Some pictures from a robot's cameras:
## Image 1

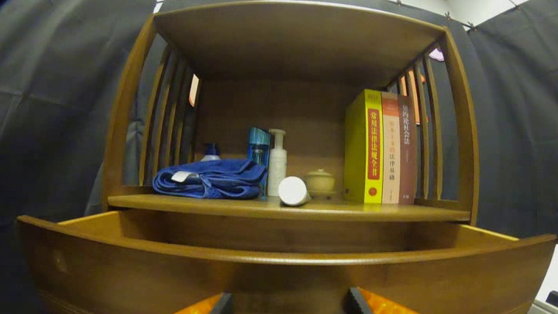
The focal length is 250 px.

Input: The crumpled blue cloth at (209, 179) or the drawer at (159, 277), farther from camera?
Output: crumpled blue cloth
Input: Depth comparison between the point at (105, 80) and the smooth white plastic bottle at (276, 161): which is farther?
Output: point at (105, 80)
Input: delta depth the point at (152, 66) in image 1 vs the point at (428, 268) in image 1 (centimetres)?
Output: 91.3
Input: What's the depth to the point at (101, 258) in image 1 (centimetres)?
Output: 14.7
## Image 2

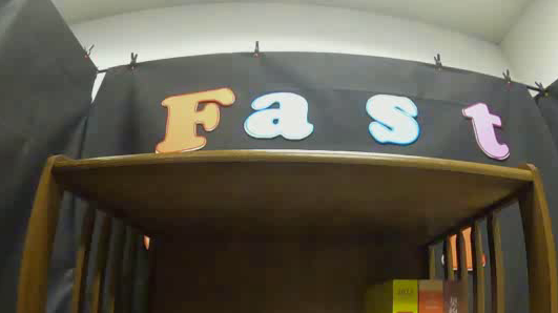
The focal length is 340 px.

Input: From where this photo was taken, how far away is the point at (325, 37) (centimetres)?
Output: 191.2
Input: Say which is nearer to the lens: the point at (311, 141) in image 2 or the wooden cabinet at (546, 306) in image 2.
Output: wooden cabinet at (546, 306) in image 2
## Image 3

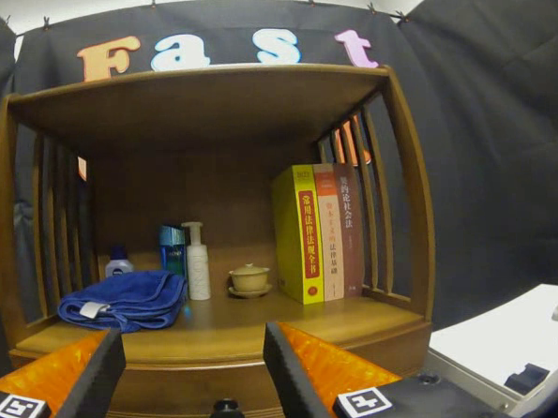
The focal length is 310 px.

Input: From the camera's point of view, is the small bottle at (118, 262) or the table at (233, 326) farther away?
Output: small bottle
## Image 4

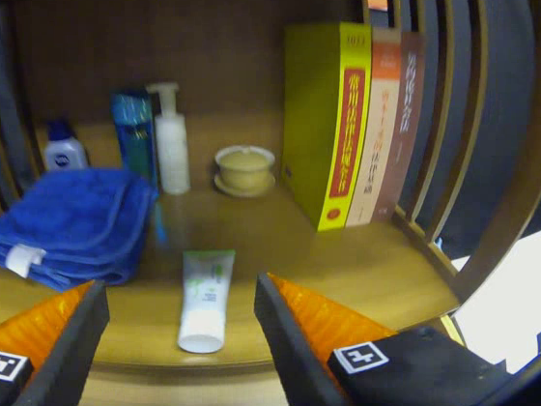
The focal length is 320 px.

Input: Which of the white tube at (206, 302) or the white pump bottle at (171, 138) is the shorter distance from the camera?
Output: white tube
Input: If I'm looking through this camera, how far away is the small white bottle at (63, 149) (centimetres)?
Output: 42.3
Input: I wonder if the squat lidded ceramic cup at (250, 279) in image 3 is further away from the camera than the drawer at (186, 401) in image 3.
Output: yes
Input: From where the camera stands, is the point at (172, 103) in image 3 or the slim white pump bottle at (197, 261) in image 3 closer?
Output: point at (172, 103) in image 3
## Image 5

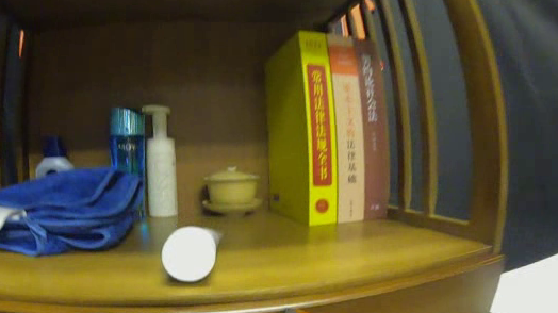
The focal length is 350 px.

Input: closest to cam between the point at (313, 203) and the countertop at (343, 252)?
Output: countertop at (343, 252)
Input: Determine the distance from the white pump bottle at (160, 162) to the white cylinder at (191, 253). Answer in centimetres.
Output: 33.9
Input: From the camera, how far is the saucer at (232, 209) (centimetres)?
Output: 53.7
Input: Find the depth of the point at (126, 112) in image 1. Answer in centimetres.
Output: 38.1
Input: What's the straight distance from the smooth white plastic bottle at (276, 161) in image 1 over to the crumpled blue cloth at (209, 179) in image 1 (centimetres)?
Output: 28.0
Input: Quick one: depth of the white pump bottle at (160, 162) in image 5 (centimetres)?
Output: 54.2
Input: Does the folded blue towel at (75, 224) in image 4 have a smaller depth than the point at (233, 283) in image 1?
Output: no
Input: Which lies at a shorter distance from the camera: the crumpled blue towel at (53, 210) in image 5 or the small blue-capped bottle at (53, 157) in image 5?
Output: crumpled blue towel
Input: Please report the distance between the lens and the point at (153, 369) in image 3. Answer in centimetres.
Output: 30.0
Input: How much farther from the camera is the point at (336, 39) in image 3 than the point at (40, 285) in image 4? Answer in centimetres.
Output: 92.7
